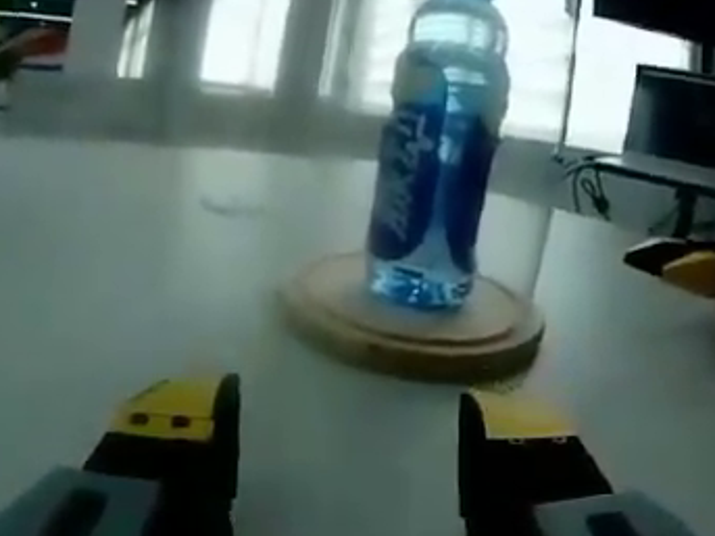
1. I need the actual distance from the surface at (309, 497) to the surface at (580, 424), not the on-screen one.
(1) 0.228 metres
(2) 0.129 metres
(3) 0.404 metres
2
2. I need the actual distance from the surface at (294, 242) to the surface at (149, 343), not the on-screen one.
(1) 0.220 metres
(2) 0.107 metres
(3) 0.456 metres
1
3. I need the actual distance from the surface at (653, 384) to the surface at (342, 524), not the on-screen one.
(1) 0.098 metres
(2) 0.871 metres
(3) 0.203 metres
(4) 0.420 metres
3
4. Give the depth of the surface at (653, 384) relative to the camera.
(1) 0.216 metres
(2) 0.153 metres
1
